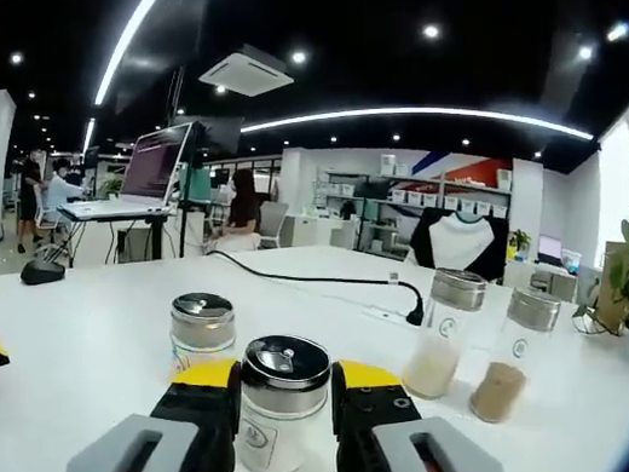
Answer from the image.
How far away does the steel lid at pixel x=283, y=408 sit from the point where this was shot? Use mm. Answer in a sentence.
The steel lid at pixel x=283, y=408 sits about 96 mm away.
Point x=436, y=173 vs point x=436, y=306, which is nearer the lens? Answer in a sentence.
Point x=436, y=306 is closest.
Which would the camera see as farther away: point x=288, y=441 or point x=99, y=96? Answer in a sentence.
Point x=99, y=96 is more distant.
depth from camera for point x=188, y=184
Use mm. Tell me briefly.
Approximately 1650 mm.
